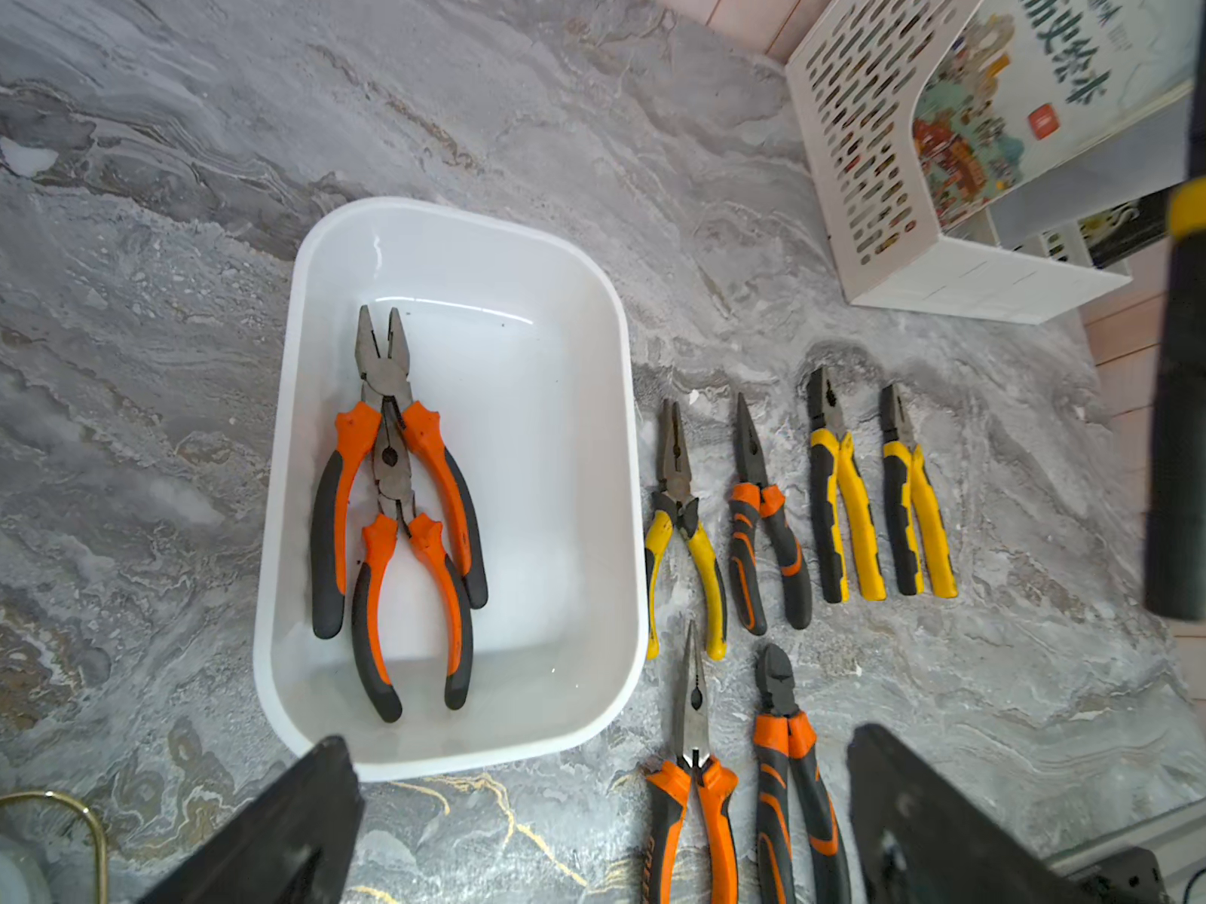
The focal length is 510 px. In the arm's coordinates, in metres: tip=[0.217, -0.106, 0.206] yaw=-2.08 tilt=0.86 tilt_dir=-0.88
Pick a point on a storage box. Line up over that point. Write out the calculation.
Storage box: at (628, 468)
Spot straight below the gripper: (463, 683)
Gap right in the picture ≈ 0.070 m
Gap up in the picture ≈ 0.098 m
Picture right, in the arm's axes = (cos(yaw), sin(yaw)) = (cos(-2.08), sin(-2.08)) = (-0.487, -0.873)
Picture up, in the arm's axes = (-sin(yaw), cos(yaw)) = (0.873, -0.487)
Move = gap right × picture right + gap up × picture up = 0.070 × (-0.487, -0.873) + 0.098 × (0.873, -0.487) = (0.051, -0.109) m
New position = tip + move = (0.217, -0.106) + (0.051, -0.109) = (0.268, -0.215) m
Distance to move = √(0.051² + (-0.109)²) = 0.120 m
Lined up before the move (within 0.02 m)? 0.120 ≥ 0.02, so no
